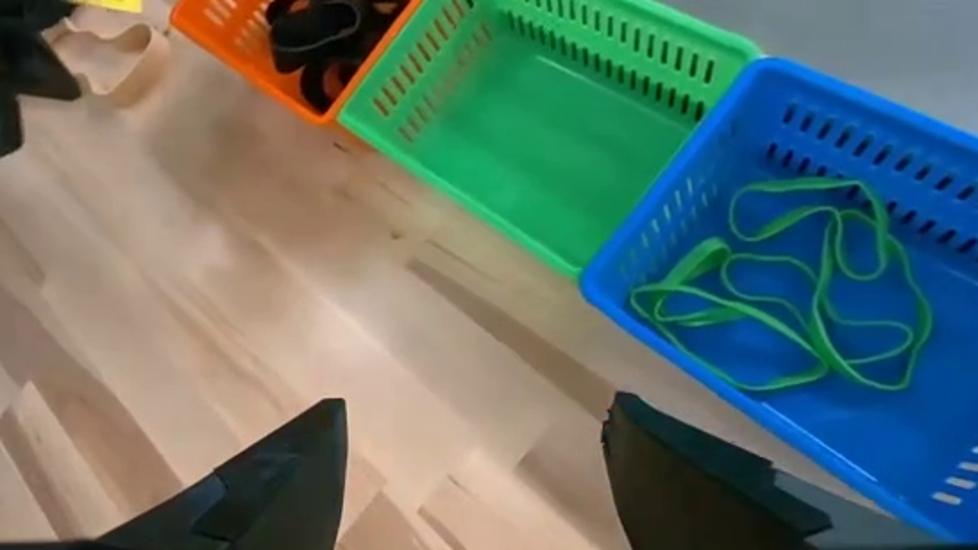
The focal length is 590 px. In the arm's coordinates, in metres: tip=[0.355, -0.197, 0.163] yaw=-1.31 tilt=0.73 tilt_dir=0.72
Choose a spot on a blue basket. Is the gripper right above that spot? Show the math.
Blue basket: at (846, 284)
Spot straight below the gripper: (592, 463)
Gap right in the picture ≈ 0.107 m
Gap up in the picture ≈ 0.069 m
Picture right, in the arm's axes = (cos(yaw), sin(yaw)) = (cos(-1.31), sin(-1.31)) = (0.258, -0.966)
Picture up, in the arm's axes = (-sin(yaw), cos(yaw)) = (0.966, 0.258)
Move = gap right × picture right + gap up × picture up = 0.107 × (0.258, -0.966) + 0.069 × (0.966, 0.258) = (0.094, -0.086) m
New position = tip + move = (0.355, -0.197) + (0.094, -0.086) = (0.449, -0.283) m
Distance to move = √(0.094² + (-0.086)²) = 0.127 m
Lined up (within 0.02 m)? 0.127 ≥ 0.02, so no
